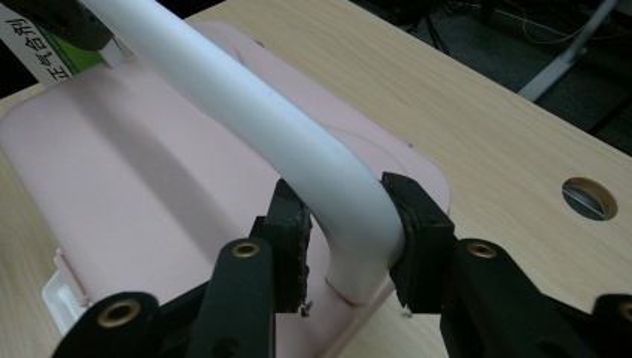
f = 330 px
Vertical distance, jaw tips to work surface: 180 millimeters
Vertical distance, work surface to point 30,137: 143 millimeters
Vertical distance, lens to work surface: 278 millimeters
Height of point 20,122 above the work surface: 144 millimeters
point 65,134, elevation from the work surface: 142 millimeters
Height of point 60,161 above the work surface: 141 millimeters
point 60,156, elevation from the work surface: 141 millimeters
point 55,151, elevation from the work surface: 142 millimeters
